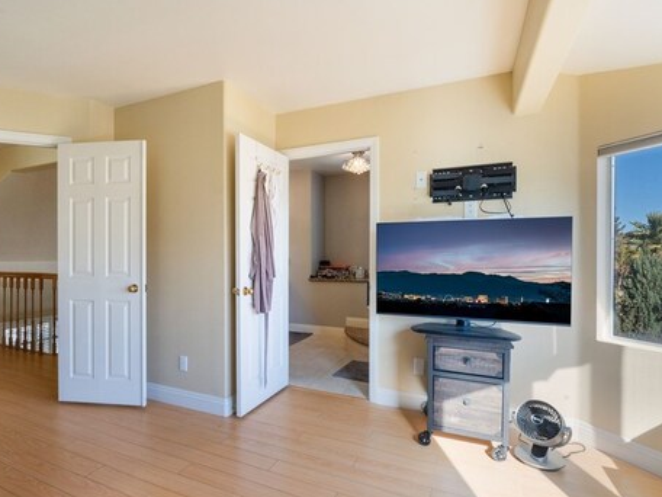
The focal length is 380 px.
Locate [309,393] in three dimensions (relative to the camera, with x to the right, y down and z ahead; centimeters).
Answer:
(-21, 128, 334)

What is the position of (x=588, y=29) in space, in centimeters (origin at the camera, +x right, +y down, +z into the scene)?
(130, -113, 221)

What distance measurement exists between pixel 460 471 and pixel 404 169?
2.06 meters

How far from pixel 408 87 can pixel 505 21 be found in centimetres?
89

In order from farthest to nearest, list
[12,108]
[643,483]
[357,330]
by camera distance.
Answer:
[357,330] > [12,108] > [643,483]

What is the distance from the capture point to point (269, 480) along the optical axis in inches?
78.9

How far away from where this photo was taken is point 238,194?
2.74 metres

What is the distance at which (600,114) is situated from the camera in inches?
105

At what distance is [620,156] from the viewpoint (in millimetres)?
2638

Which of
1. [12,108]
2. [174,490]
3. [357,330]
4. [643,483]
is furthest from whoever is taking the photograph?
[357,330]

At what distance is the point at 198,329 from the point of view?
2863 millimetres

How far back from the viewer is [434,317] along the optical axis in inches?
109

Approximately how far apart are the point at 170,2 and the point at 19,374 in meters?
3.78

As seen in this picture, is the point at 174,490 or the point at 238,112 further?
the point at 238,112

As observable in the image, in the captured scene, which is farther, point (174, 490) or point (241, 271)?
point (241, 271)

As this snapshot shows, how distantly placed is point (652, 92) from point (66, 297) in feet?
13.8

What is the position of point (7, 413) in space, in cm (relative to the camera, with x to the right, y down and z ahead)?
(-247, 126, 256)

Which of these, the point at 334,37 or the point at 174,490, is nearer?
the point at 174,490

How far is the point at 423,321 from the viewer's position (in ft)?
10.1

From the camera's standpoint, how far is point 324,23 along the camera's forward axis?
7.07 ft

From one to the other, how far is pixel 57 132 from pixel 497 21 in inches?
127

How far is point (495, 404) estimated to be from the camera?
250 centimetres

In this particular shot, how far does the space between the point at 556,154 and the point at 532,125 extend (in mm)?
255
